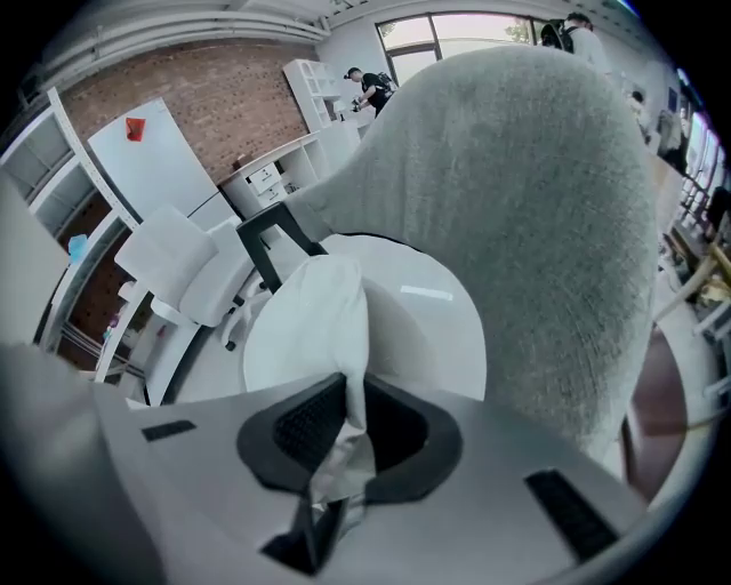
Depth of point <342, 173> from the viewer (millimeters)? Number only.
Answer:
247
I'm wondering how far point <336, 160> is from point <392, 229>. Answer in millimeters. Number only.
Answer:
2747
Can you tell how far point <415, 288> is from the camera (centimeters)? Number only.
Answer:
85.0
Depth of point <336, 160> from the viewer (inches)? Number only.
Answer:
87.0
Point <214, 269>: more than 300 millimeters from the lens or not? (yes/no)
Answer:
Yes.
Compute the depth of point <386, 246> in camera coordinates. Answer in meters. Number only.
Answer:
1.078
